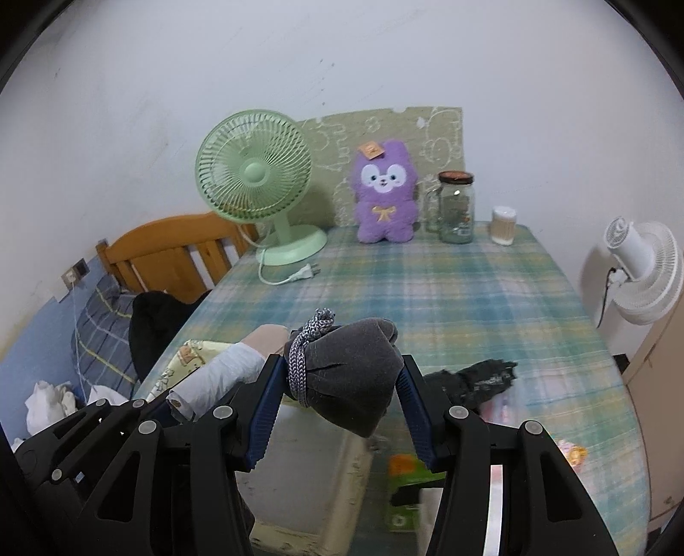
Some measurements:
distance camera to point (175, 315) (centimetres):
77.1
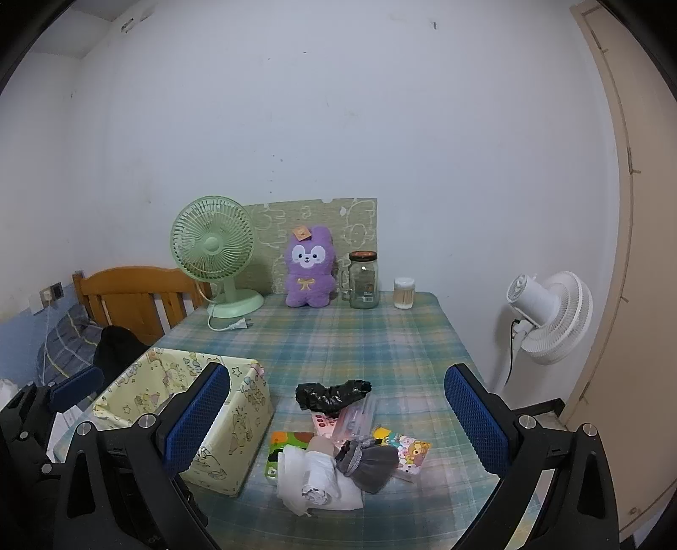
distance camera to point (529, 346) (centimetres):
59.6
